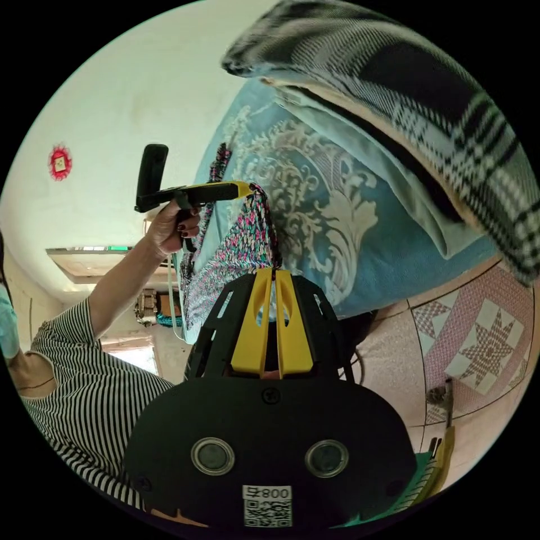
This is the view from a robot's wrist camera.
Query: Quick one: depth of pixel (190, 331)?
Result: roughly 46.4in
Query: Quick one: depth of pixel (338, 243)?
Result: roughly 8.0in
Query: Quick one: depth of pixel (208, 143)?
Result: roughly 33.4in
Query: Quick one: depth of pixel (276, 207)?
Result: roughly 12.2in
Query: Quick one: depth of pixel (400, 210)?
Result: roughly 5.2in
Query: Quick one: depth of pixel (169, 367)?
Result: roughly 129.2in
